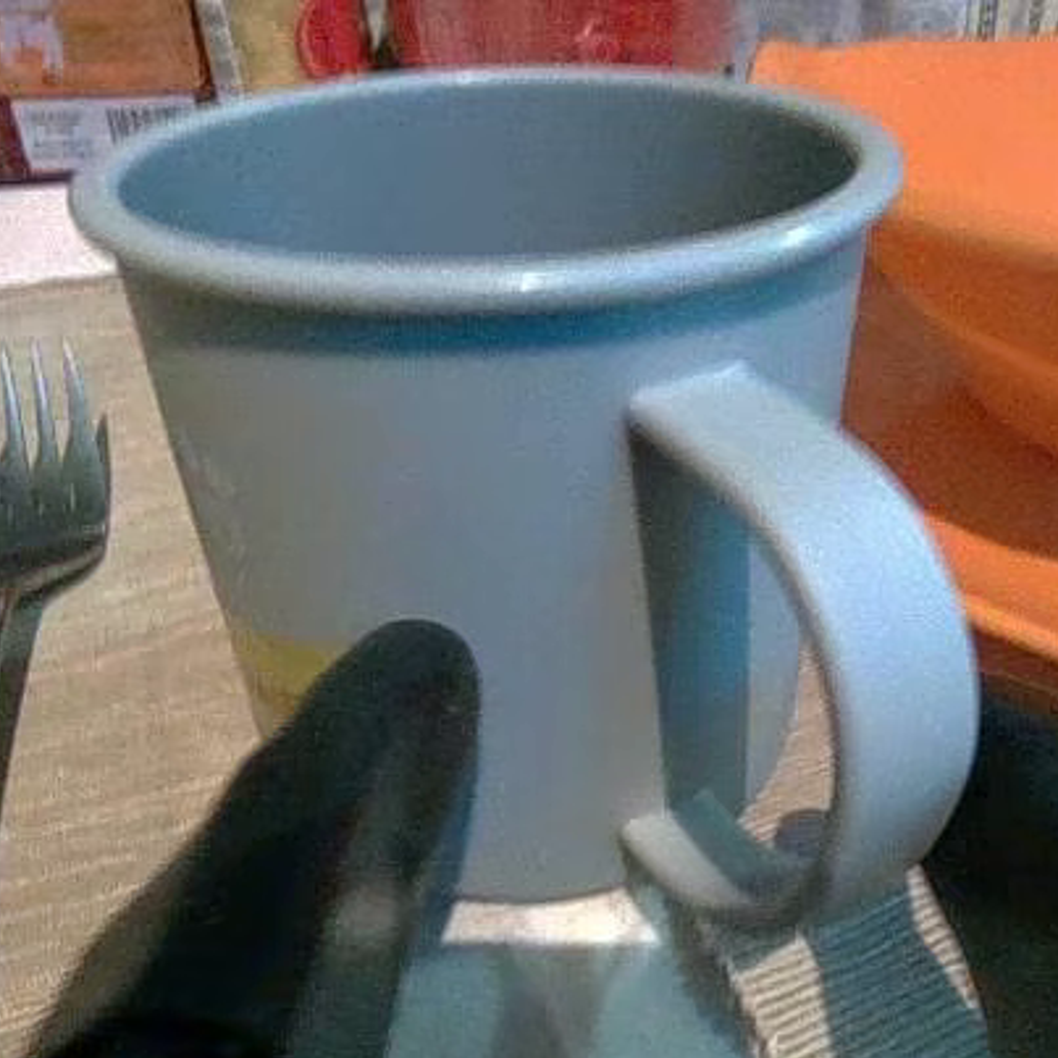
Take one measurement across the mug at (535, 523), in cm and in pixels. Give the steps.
Actual size ≈ 11.3 cm
Opposite edges: (468, 72), (591, 890)
Size in pixels = √((591 - 468)² + (890 - 72)²) = 827 px
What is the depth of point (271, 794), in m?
0.072
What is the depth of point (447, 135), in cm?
15.1
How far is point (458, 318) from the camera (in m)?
0.088
